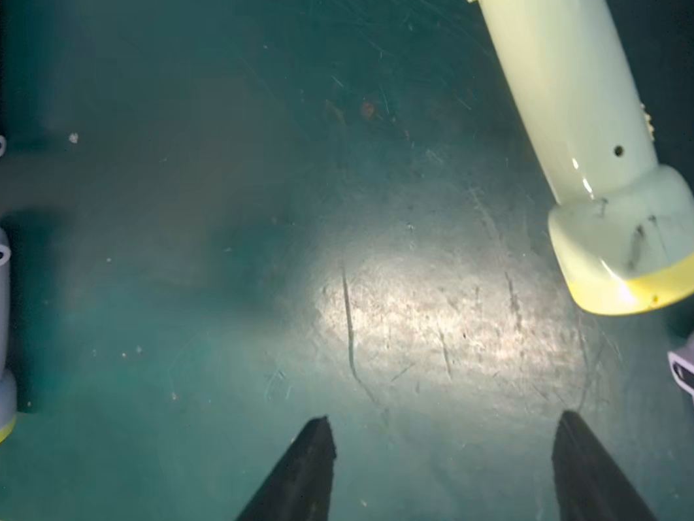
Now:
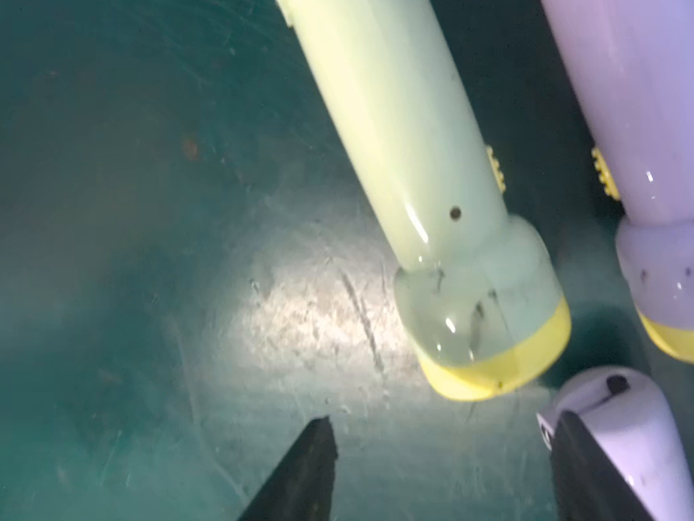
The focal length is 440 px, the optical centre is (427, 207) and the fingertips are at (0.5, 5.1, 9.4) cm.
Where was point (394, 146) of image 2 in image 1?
[562, 96]
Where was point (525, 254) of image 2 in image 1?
[677, 192]
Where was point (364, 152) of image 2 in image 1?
[533, 101]
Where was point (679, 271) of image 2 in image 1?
out of view
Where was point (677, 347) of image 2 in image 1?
out of view
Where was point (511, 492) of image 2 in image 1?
[633, 438]
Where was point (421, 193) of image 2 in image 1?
[584, 135]
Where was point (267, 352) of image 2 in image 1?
[416, 288]
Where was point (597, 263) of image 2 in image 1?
out of view
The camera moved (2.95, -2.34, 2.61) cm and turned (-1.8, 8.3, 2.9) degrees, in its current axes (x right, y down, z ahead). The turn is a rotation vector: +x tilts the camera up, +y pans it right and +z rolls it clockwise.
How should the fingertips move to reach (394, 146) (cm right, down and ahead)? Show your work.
Same point in image 1: (562, 96)
Lens distortion: small
With the camera's turn undone = (562, 96) rotated by (1.8, -8.3, -2.9) degrees = (490, 80)
Disparity in x = 490 - 394 = 96 px
Pixels from centre = 490 - 427 = 63 px
Depth = (focal length * move right - pixels from centre * move ahead) / disparity = (440 * 2.95 - 63 * 2.61) / 96 = (1298 - 164.43) / 96 = 1133.57 / 96 = 11.8 cm
Right of the camera = (x - centre x) * depth / focal length = (394 - 427) * 11.8 / 440 = -0.9 cm
Down from the camera = (y - centre y) * depth / focal length = (146 - 207) * 11.8 / 440 = -1.6 cm
Offset = (right, down, depth) - fingertips = (-0.9, -1.6, 11.8) - (0.5, 5.1, 9.4) = (-1.4, -6.7, 2.4) cm
Is that point where the fingertips would close? no
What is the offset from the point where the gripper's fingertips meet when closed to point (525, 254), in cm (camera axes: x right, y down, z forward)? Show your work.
Same point in image 1: (677, 192)
Lens distortion: small
With the camera's turn undone = (677, 192) rotated by (1.8, -8.3, -2.9) degrees = (598, 169)
Disparity in y = 169 - 254 = -85 px
Pixels from centre = 169 - 207 = -38 px
Depth = (focal length * move down - pixels from centre * move ahead) / disparity = (440 * (-2.34) - (-38) * 2.61) / (-85) = (-1029.6 - (-99.18)) / (-85) = -930.42 / (-85) = 10.9 cm
Right of the camera = (x - centre x) * depth / focal length = (525 - 427) * 10.9 / 440 = 2.4 cm
Down from the camera = (y - centre y) * depth / focal length = (254 - 207) * 10.9 / 440 = 1.2 cm
Offset = (right, down, depth) - fingertips = (2.4, 1.2, 10.9) - (0.5, 5.1, 9.4) = (1.9, -3.9, 1.5) cm
Is that point where the fingertips would close? no
